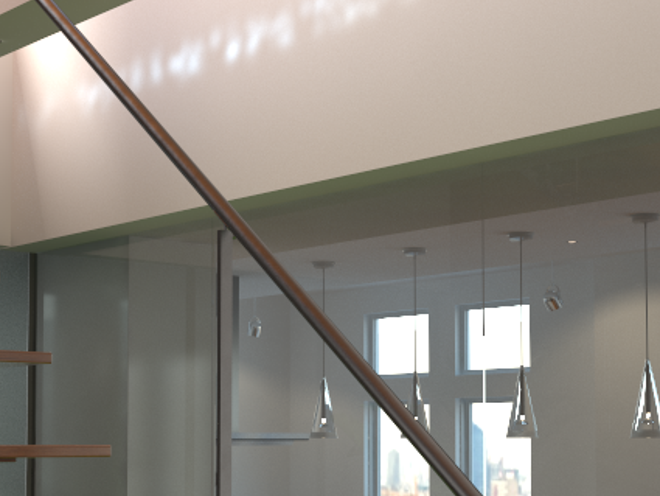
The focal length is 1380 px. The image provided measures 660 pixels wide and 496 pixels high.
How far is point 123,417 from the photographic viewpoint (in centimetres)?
490

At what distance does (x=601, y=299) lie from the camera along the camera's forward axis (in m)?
3.37

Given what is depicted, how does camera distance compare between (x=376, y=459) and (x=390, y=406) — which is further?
(x=376, y=459)

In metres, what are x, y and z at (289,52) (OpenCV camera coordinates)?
(-0.12, -0.58, 4.14)

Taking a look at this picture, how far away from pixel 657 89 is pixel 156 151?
199 centimetres

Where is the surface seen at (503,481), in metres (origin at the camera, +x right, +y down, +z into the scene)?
(0.45, 0.61, 3.55)

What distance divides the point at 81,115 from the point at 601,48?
231 cm

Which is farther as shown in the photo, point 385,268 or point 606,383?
point 385,268

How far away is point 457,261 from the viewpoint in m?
3.75

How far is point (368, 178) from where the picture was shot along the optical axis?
155 inches

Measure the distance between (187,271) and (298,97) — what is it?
886 mm

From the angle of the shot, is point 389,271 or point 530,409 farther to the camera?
point 389,271

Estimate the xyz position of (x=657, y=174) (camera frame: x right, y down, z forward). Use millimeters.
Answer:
(776, -171, 3288)

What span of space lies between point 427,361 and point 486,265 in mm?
330

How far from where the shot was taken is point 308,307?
196 centimetres

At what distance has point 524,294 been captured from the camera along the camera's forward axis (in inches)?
140

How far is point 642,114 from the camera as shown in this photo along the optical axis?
318 cm

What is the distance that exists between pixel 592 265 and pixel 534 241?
7.7 inches

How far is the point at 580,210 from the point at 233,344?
1430 mm

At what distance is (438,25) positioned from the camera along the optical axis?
12.1 ft

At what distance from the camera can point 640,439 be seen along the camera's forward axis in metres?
3.24

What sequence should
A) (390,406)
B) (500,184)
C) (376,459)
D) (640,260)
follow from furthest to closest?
(376,459), (500,184), (640,260), (390,406)

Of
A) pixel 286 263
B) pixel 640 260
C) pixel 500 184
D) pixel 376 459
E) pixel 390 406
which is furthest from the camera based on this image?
pixel 286 263
